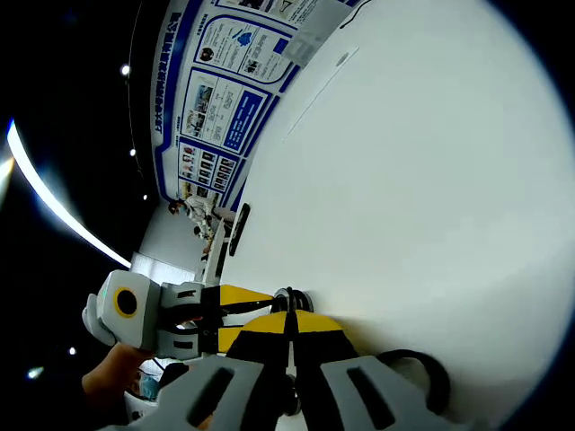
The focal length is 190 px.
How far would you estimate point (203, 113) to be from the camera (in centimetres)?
203.4

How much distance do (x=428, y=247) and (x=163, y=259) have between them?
4576 mm

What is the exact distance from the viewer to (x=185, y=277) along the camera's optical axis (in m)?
3.576

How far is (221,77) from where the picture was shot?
159.9cm

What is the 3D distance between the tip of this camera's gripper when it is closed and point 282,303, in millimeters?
17

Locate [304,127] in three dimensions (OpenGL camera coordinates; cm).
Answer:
(2.3, 17.2, -31.5)

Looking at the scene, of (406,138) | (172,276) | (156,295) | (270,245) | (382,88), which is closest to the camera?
(406,138)

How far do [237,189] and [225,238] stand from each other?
1598mm

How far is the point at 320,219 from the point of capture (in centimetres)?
16.6

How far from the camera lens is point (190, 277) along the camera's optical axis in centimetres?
362.9

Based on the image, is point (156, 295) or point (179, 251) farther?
point (179, 251)

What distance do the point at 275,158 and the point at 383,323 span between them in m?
0.432

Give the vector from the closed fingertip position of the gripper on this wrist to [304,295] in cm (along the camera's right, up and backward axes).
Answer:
(0.6, 0.6, -1.0)

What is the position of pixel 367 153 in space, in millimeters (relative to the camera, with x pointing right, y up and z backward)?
(59, 54, -133)

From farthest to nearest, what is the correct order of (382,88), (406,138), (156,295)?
1. (156,295)
2. (382,88)
3. (406,138)

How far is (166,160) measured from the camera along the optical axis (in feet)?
9.122

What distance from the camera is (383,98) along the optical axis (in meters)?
0.128

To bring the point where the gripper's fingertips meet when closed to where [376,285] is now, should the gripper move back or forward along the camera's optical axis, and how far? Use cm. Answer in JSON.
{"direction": "back", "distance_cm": 3.6}

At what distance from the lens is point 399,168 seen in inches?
3.90

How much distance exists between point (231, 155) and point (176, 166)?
118.9 cm

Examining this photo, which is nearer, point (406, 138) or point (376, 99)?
point (406, 138)

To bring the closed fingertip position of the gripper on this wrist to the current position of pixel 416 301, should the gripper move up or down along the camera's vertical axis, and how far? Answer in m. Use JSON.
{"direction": "up", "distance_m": 0.027}

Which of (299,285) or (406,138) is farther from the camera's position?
(299,285)

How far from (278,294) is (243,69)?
2.273 metres

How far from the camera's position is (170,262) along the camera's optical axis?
11.604ft

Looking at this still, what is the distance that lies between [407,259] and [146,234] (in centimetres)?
486.2

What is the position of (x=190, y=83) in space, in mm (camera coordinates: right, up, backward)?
(-1218, 1693, -1602)
